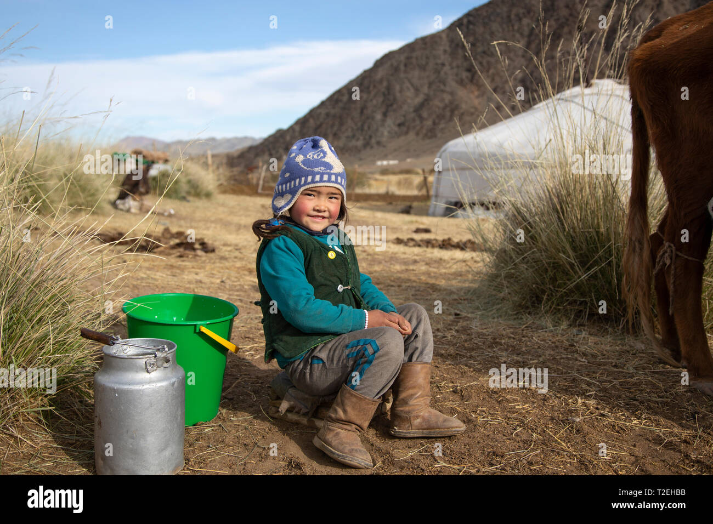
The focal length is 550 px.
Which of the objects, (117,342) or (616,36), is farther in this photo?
(616,36)

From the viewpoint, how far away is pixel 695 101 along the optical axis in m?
2.67

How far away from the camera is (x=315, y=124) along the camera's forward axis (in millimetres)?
56656

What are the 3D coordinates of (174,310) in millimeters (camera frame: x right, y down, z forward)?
(-888, 237, 2693)

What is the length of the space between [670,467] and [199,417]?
1965mm

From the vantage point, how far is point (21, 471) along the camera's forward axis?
196 centimetres

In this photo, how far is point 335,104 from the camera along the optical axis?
191 feet

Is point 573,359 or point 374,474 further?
point 573,359

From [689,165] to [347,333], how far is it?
6.18ft

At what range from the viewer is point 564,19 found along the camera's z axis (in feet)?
153

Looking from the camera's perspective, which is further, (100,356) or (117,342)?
(100,356)

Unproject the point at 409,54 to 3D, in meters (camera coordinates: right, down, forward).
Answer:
(5.35, -20.99, 55.75)

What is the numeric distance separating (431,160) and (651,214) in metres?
38.7

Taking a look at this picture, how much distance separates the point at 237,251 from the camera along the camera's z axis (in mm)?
7004

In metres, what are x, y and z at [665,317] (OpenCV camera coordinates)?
(1.74, 0.31, 3.12)

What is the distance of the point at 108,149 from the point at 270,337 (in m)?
9.60

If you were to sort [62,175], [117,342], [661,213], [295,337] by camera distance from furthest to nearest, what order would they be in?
[62,175] → [661,213] → [295,337] → [117,342]

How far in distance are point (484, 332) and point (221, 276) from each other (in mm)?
2706

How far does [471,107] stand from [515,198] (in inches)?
1780

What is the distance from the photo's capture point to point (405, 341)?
2.50m

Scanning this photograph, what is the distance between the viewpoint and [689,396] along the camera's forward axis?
2783 millimetres

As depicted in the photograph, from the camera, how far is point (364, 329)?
2.33 metres

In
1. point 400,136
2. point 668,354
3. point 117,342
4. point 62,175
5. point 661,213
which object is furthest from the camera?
point 400,136
